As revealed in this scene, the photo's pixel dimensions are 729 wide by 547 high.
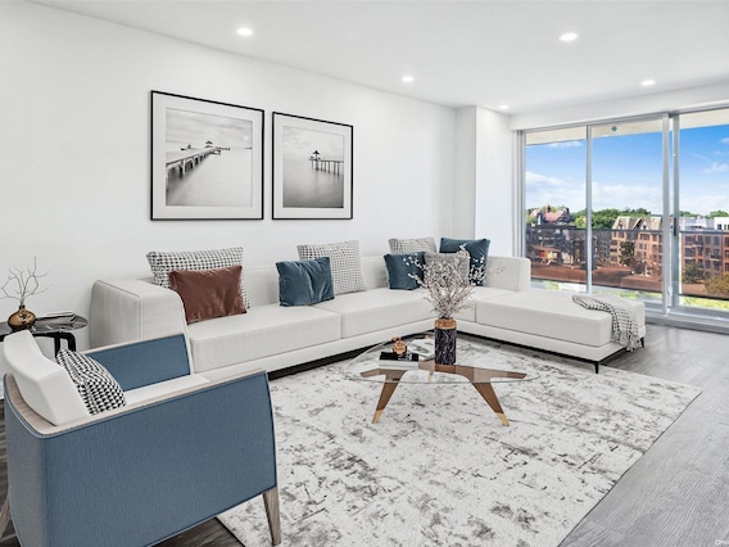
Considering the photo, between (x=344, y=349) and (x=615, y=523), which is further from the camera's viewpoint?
(x=344, y=349)

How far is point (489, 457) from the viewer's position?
2.51 m

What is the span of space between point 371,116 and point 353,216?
45.0 inches

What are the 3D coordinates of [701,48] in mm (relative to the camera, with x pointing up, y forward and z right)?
(1840, 4197, 2748)

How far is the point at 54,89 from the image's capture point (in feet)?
11.1

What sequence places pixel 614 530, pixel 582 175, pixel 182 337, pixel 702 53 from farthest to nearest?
pixel 582 175
pixel 702 53
pixel 182 337
pixel 614 530

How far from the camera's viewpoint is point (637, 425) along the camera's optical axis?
292 centimetres

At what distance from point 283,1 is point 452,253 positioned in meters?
3.17

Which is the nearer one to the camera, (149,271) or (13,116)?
(13,116)

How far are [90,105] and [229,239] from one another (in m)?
1.46

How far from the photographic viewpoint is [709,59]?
14.8ft

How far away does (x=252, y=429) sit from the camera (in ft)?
5.73

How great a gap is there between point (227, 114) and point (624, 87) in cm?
418

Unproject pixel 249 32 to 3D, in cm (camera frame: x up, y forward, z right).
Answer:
(183, 381, -88)

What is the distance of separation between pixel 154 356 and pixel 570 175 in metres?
6.09

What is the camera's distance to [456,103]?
20.6 feet

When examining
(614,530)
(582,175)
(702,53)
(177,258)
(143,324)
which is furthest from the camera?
(582,175)

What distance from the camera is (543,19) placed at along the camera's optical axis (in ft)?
11.7

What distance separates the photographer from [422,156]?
6246mm

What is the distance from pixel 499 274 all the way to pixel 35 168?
4.34 metres

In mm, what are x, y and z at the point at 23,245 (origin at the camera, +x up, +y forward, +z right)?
(184, 3296, -2272)

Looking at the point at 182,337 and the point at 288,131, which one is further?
the point at 288,131

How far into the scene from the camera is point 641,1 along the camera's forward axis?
10.8ft
